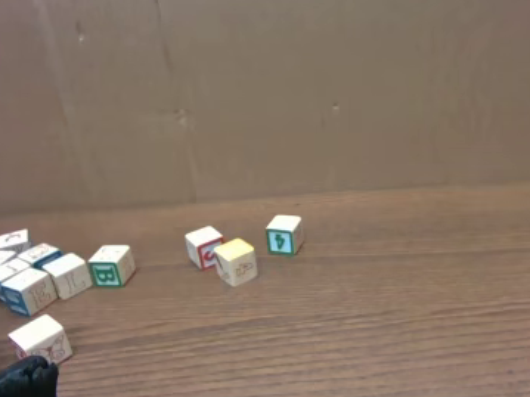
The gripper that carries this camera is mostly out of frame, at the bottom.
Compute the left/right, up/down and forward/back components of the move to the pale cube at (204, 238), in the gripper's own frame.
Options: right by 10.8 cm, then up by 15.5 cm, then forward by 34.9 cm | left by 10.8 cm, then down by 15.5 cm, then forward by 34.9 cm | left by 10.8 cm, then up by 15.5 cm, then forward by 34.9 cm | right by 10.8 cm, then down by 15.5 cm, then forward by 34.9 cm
left by 10.8 cm, then down by 15.5 cm, then forward by 34.9 cm
